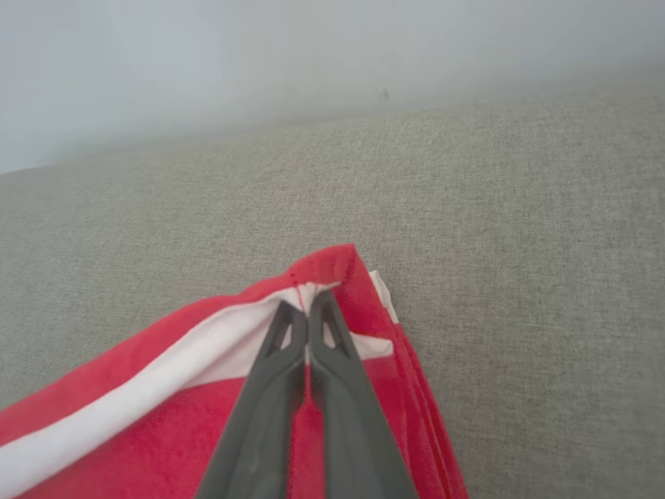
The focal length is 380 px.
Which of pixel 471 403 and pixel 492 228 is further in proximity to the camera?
pixel 492 228

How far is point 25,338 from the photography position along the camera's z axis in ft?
0.734

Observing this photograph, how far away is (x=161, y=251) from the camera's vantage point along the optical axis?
222 millimetres

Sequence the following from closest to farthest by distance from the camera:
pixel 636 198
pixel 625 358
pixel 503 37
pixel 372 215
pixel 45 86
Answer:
pixel 625 358 → pixel 636 198 → pixel 372 215 → pixel 503 37 → pixel 45 86

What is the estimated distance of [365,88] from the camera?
1.181 feet

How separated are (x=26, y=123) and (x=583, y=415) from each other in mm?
620

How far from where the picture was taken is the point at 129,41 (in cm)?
36.1

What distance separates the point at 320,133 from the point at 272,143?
0.108ft

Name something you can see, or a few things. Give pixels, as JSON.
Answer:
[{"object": "white band", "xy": [81, 424]}]

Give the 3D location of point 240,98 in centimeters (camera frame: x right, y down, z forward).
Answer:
(-9.2, -15.0, 39.5)

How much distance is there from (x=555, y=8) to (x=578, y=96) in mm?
149

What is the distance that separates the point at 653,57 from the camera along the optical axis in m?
0.292

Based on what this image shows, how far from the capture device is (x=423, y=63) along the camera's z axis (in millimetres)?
332

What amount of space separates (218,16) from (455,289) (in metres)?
0.311

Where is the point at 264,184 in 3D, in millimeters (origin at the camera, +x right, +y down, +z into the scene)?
(-40, -38, 226)

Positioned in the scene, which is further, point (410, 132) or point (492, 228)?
point (410, 132)

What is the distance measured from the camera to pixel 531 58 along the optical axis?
12.30 inches

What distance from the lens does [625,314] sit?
0.118m
